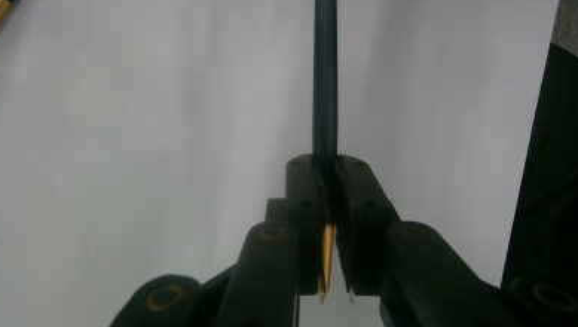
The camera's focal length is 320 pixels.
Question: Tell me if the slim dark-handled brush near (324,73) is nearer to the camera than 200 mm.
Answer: Yes.

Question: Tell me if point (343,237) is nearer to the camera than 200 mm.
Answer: Yes.

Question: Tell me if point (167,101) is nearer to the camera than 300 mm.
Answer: Yes.

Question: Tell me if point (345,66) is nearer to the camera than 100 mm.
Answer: No.

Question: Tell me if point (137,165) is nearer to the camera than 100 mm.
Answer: No.

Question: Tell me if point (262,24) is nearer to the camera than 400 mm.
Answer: Yes.

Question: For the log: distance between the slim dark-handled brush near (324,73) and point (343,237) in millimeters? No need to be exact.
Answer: 43

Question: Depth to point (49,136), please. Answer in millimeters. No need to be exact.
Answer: 158

